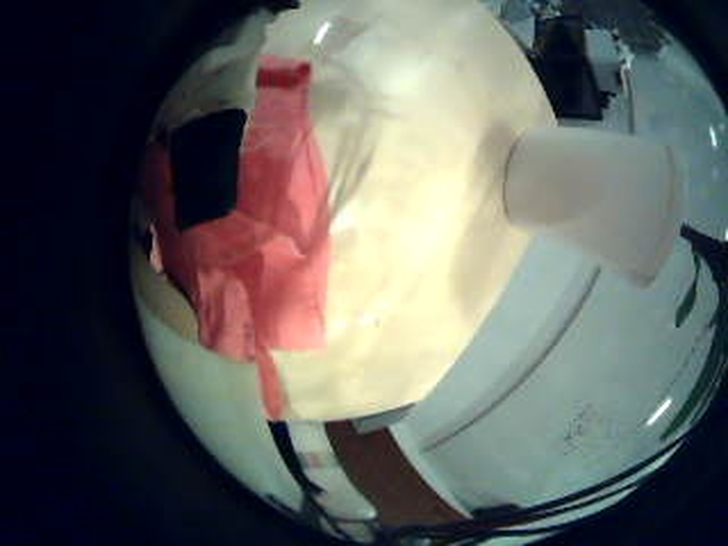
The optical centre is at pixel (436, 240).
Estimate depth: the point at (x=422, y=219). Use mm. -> roughly 167 mm
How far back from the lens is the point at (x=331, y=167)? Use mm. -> roughly 106 mm
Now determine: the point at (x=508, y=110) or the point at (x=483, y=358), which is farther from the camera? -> the point at (x=483, y=358)
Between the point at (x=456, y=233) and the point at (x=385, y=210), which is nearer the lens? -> the point at (x=385, y=210)
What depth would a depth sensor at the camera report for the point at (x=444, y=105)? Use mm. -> roughly 131 mm
